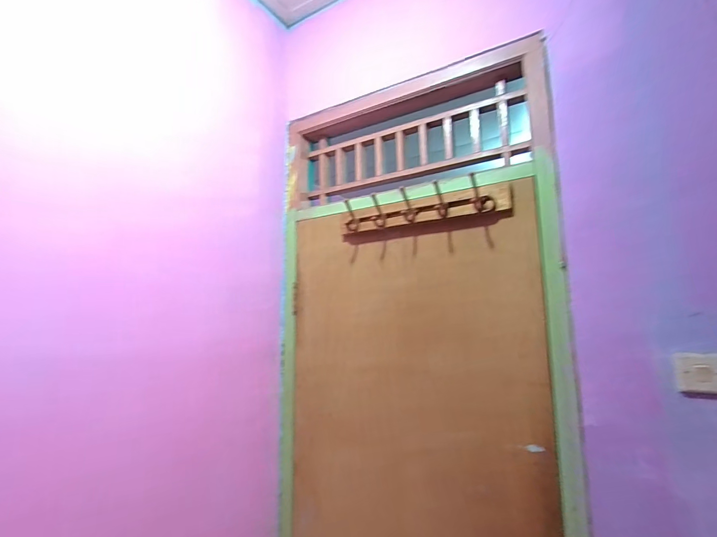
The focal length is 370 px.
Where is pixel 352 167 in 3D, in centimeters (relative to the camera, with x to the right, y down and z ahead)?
(-2.3, -37.1, 136.2)

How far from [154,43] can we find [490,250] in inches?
49.86

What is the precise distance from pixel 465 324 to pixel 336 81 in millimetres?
1115

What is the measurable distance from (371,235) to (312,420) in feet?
2.119

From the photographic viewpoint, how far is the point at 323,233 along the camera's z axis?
1.274 metres

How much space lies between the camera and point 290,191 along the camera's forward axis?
4.615 ft

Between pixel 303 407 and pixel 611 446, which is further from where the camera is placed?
pixel 303 407

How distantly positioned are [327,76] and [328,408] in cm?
128.7

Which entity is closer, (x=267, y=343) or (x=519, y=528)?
(x=519, y=528)

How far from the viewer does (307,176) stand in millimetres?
1437

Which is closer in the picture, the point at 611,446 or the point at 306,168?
the point at 611,446

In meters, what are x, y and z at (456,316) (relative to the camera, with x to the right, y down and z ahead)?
(0.272, 0.133, 1.041)

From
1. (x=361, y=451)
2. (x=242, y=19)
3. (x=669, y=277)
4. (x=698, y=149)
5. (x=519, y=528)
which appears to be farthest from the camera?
(x=242, y=19)

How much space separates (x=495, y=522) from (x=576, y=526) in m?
0.173

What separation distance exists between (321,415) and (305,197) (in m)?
0.781

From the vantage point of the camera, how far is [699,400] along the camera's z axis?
2.469 ft

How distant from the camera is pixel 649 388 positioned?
0.858 metres

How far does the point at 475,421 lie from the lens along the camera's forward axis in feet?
3.102

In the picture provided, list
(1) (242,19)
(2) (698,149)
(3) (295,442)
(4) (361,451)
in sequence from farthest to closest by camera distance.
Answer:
(1) (242,19), (3) (295,442), (4) (361,451), (2) (698,149)

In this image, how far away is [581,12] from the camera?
95.7 cm

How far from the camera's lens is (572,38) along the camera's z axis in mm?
991

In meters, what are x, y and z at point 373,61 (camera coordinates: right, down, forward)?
(0.057, -0.812, 1.464)

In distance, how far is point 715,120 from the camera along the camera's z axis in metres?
0.573
